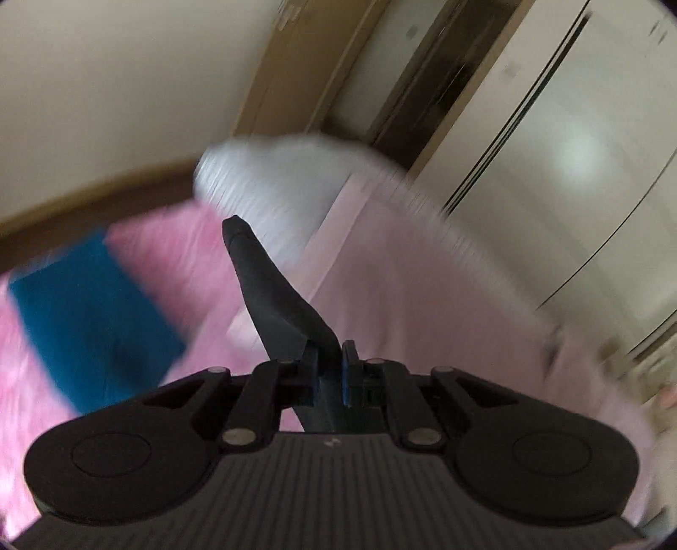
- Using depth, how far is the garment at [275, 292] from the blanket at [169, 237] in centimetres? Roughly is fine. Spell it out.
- fifty-four centimetres
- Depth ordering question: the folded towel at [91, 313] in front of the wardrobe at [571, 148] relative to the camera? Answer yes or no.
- yes
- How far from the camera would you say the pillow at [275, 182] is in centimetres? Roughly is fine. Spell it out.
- sixty-four centimetres
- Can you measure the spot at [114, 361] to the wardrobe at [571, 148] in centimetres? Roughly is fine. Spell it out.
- one hundred ninety-five centimetres
